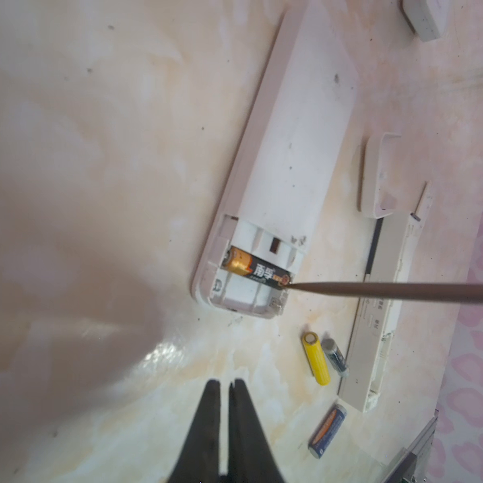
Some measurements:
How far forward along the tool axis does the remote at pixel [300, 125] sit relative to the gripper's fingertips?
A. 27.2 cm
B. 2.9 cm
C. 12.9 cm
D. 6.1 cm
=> D.
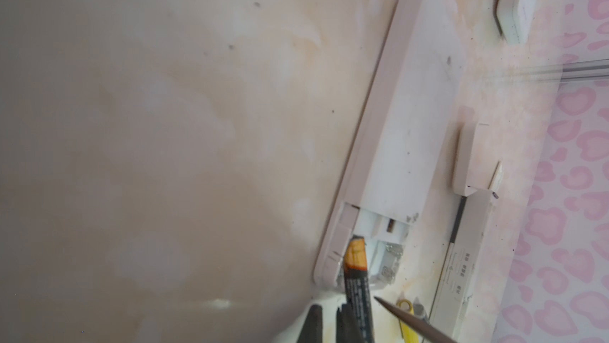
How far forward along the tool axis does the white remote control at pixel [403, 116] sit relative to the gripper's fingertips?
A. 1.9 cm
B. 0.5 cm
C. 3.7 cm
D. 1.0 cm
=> C.
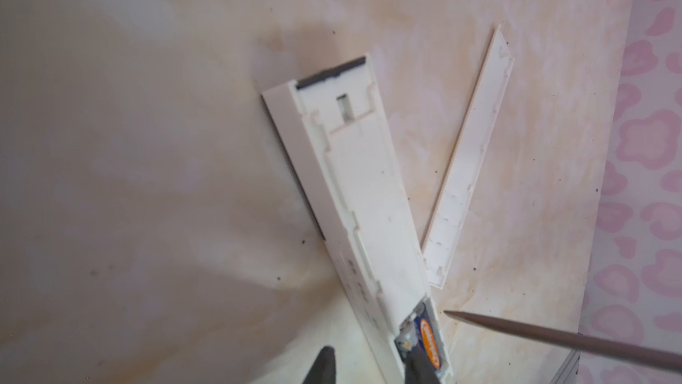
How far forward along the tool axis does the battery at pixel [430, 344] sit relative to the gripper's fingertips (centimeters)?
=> 2.5 cm
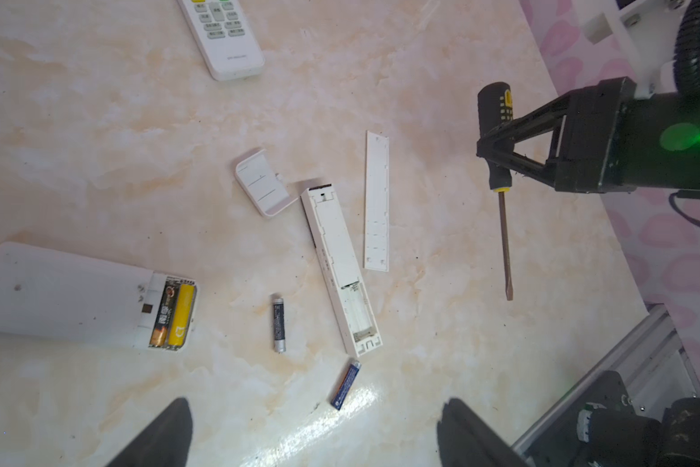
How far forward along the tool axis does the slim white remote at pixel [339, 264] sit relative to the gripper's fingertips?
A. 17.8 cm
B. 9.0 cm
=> A.
